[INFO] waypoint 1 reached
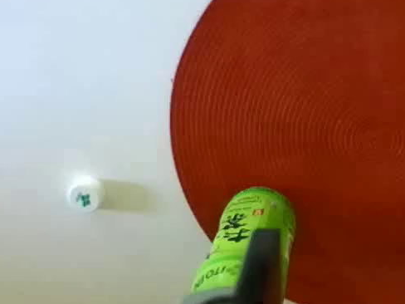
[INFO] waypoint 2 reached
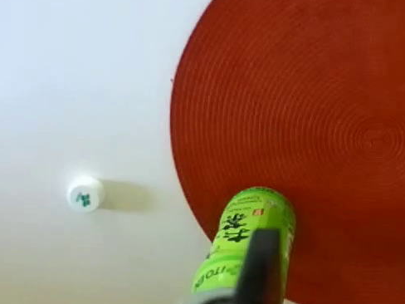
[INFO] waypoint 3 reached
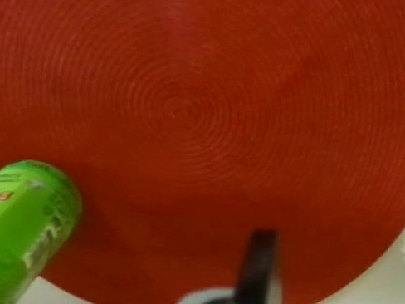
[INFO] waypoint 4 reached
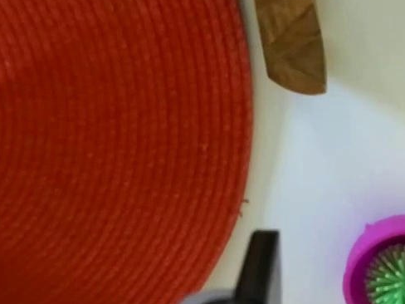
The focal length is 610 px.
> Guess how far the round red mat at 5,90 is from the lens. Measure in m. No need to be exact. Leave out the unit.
0.31
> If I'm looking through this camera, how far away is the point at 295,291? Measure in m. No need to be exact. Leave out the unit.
0.32
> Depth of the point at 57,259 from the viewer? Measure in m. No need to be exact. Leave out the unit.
0.33
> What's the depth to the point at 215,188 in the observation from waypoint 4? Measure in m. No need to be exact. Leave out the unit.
0.30
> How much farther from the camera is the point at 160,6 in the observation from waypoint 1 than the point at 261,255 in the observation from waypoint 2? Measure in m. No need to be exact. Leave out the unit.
0.40
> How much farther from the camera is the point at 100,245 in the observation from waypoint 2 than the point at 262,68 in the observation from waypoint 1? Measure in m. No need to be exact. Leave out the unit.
0.09
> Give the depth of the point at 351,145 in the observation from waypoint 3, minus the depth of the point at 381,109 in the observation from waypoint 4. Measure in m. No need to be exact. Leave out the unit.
0.16
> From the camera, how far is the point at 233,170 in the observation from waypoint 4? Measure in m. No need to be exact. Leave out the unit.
0.30
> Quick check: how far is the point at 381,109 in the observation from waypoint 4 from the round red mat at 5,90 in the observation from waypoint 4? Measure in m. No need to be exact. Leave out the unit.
0.17
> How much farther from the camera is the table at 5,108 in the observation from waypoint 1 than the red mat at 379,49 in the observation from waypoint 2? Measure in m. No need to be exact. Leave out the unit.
0.09
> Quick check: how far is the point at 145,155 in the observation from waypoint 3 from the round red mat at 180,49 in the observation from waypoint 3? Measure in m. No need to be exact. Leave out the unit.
0.09
